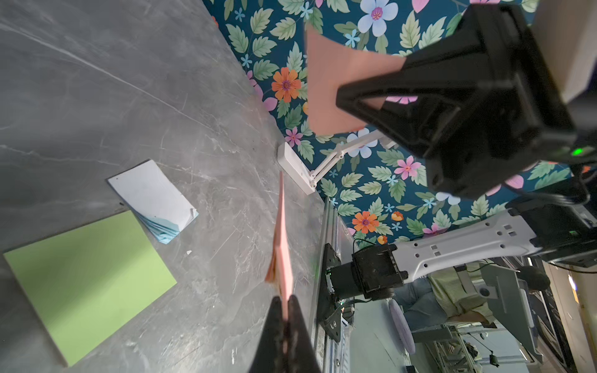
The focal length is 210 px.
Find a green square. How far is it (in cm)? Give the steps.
Location: (94, 273)
Endpoints: (65, 232), (123, 324)
Size in pixels = √((123 − 65)² + (324 − 232)²) = 109 px
Real size ≈ 7.7 cm
Depth = focal length × real size ÷ size in pixels = 210 × 7.7 ÷ 109 = 14.8 cm
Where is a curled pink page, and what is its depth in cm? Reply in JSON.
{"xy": [284, 283], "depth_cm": 9.1}
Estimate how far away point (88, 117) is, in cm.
19.8
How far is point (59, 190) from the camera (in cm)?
15.9
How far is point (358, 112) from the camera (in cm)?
15.1
